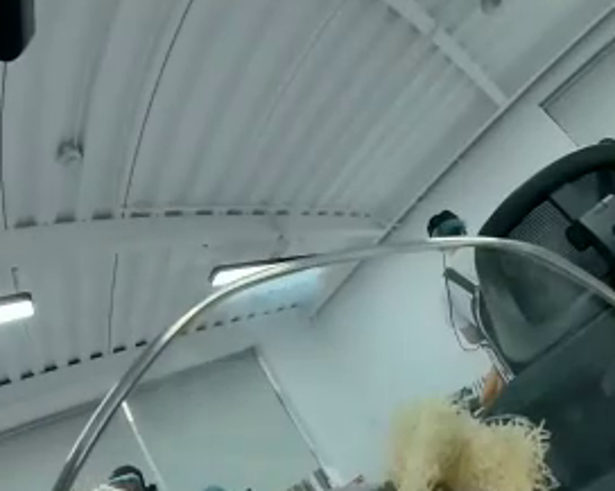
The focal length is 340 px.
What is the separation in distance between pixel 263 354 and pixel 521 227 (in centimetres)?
454.5

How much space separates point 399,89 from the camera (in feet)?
8.553

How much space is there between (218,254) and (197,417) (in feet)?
6.689

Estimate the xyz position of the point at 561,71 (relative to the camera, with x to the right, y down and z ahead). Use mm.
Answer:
(2299, -1865, 2655)

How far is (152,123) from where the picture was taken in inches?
78.44

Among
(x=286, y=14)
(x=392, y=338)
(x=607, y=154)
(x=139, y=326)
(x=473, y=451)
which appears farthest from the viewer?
(x=392, y=338)

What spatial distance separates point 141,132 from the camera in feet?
6.569

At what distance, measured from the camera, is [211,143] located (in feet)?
7.632

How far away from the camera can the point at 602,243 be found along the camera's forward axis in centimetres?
26.8

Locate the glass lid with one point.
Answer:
(607,358)

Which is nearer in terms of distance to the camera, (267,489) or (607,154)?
(607,154)

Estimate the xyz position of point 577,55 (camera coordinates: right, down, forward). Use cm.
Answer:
(240.0, -202.4, 252.6)

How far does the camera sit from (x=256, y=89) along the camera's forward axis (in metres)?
2.141

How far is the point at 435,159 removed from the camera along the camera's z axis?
11.770 feet

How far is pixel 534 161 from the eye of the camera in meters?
2.886

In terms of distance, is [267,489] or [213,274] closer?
[213,274]

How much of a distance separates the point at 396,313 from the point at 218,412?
2.521 m

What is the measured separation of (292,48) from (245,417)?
12.847 ft
